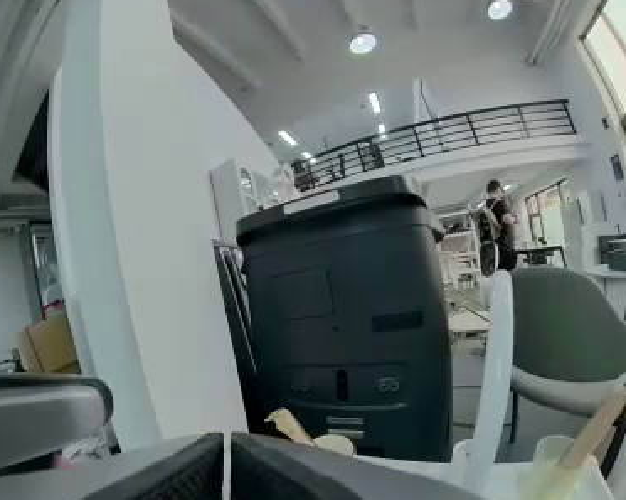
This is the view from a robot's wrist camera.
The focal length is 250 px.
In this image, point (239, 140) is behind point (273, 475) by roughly 2.65 m.
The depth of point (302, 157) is 6.43 m.
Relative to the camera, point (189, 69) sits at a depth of 2.21 m.
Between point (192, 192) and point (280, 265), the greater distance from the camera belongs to point (280, 265).
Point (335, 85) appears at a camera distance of 5.35 m.
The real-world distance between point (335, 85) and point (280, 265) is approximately 5.91 m.
